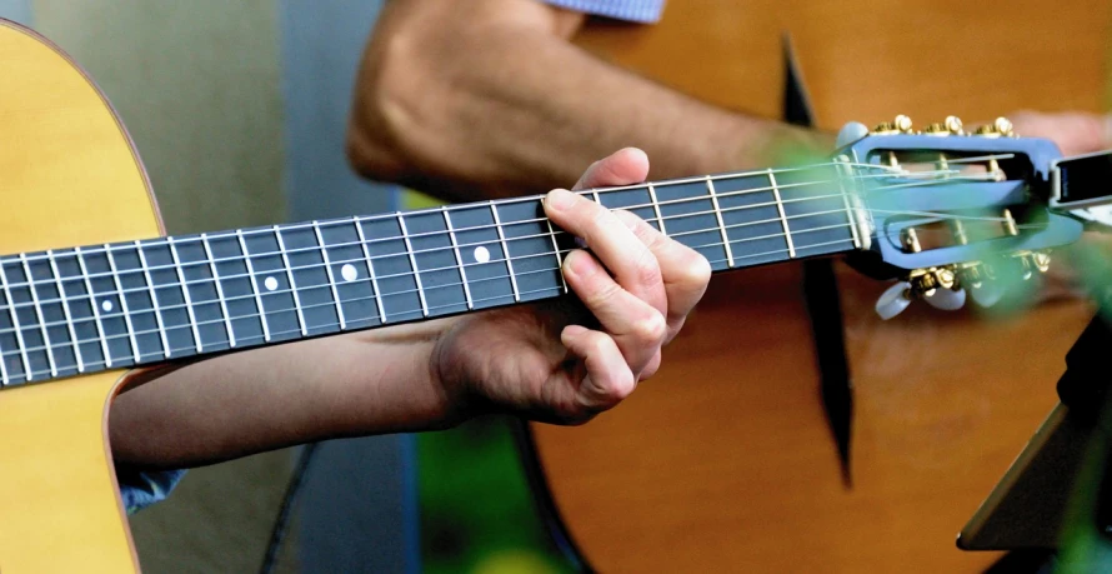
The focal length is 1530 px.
> Estimate depth: the guitar headstock. [centimetres] A rough figure will do.
84
